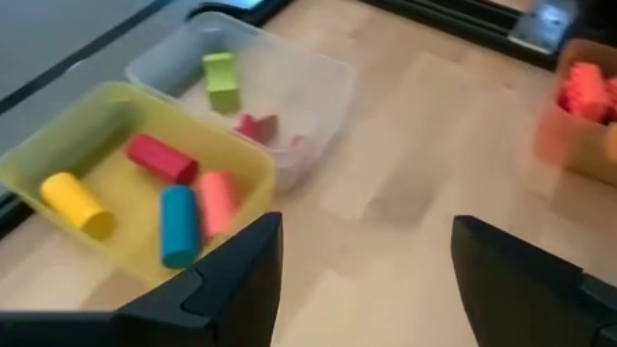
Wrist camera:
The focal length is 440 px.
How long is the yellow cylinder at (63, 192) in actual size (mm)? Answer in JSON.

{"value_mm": 67}

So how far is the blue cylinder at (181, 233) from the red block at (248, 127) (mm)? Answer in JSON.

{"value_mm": 116}

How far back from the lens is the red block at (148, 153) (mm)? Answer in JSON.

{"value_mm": 390}

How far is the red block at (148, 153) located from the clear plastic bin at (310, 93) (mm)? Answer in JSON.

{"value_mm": 171}

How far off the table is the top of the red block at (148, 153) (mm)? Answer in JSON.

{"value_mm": 32}

